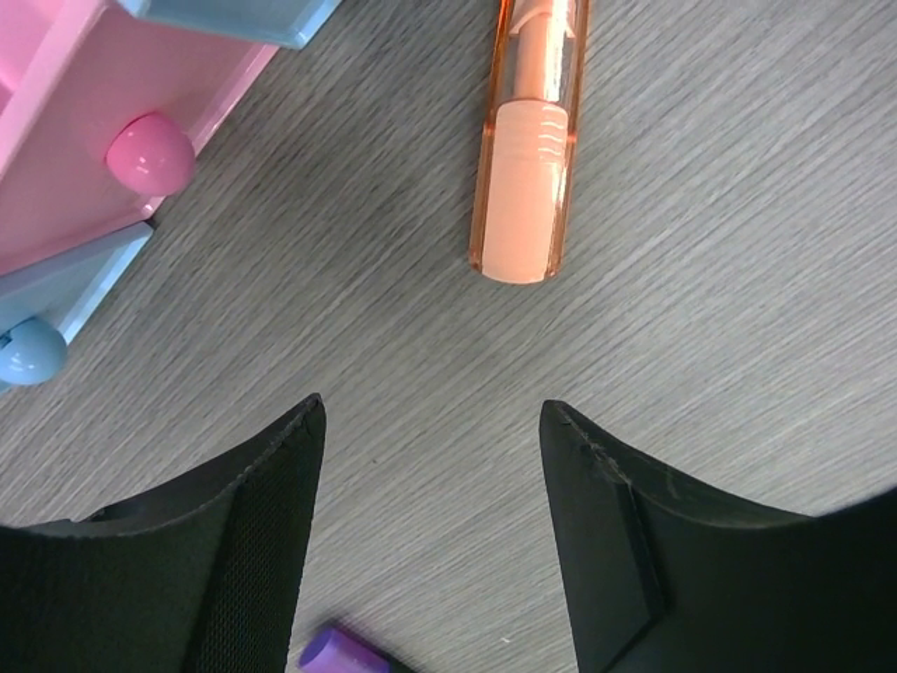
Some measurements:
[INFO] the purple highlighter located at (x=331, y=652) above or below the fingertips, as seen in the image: below
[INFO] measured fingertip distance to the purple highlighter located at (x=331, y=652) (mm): 151
